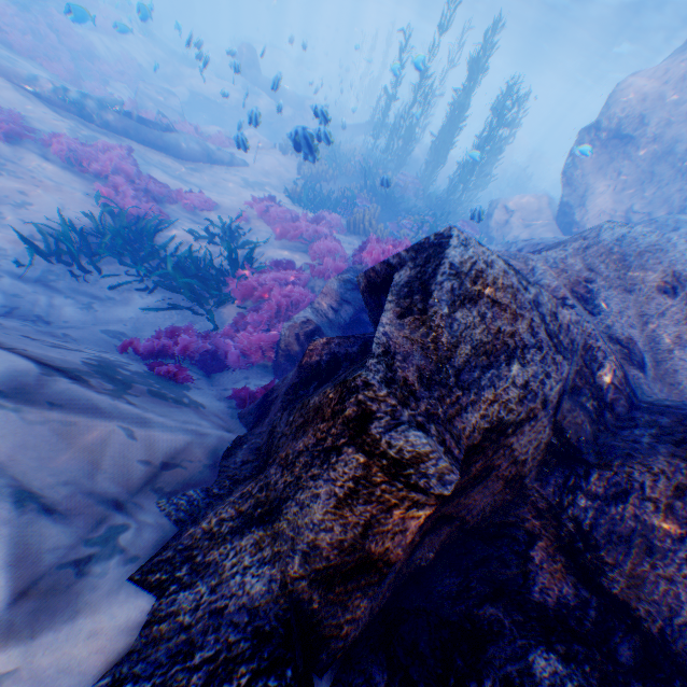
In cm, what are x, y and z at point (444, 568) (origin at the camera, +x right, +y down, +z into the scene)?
(70, 155, 238)

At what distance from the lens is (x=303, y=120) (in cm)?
2461

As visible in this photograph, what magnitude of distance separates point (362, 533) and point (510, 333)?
5.17 ft

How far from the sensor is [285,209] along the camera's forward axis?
441 inches

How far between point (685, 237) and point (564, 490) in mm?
7517

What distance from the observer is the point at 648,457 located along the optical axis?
2216 mm

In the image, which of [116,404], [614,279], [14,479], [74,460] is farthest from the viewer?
[614,279]

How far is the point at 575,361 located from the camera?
2683 millimetres

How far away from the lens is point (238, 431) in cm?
362

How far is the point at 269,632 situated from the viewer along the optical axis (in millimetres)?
1586

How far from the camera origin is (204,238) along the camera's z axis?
8860 millimetres

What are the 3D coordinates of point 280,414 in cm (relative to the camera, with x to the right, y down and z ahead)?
(-59, 66, 324)

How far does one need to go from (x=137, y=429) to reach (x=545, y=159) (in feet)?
158

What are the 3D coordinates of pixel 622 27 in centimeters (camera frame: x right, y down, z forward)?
(1918, -2168, 2364)

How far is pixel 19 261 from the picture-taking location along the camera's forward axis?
5.98m

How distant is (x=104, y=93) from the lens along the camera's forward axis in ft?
52.9

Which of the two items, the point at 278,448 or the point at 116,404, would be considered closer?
the point at 278,448

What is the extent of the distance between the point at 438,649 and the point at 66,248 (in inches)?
347

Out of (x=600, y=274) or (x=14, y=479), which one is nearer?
(x=14, y=479)

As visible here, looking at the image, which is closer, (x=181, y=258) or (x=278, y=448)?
(x=278, y=448)

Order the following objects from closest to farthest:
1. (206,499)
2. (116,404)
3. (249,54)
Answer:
(206,499) < (116,404) < (249,54)

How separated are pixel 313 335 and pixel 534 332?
10.6 feet

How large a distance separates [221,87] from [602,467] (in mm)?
30371
